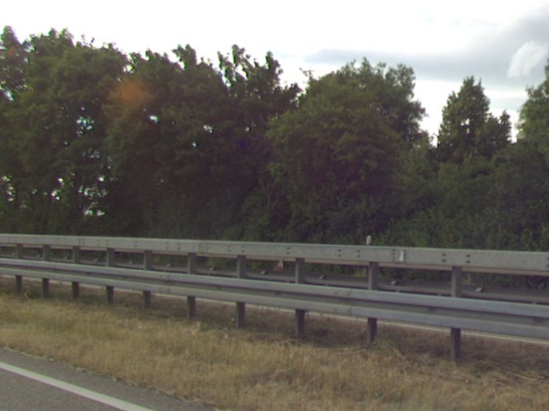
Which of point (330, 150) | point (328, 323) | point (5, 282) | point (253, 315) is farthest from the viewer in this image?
point (330, 150)

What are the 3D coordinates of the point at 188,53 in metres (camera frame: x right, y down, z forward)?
(-3.76, -6.71, 36.92)

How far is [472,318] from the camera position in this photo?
25.5 ft

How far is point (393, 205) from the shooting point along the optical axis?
1132 inches

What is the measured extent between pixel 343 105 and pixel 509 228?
305 inches

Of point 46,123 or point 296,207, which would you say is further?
point 46,123

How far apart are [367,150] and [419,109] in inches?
996

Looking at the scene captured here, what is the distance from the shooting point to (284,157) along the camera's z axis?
93.7 feet

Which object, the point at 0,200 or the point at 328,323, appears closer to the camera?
the point at 328,323

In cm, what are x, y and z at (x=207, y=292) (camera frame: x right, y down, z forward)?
(-91, 120, 1143)

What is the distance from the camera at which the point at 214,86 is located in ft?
111

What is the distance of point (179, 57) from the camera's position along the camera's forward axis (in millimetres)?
37612

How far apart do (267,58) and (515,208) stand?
14.1 metres

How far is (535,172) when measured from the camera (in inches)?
928

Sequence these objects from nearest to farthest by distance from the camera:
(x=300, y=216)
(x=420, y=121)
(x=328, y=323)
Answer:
(x=328, y=323) → (x=300, y=216) → (x=420, y=121)

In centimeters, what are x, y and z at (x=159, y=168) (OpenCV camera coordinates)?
(-512, -169, 3766)

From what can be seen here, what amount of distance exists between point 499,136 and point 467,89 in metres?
3.26

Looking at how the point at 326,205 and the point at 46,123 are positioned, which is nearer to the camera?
the point at 326,205

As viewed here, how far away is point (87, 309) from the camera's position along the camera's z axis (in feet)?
47.0

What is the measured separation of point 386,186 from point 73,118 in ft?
59.9

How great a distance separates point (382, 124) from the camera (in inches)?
1115

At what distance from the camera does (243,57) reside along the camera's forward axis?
33.5 meters

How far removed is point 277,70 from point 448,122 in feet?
30.5
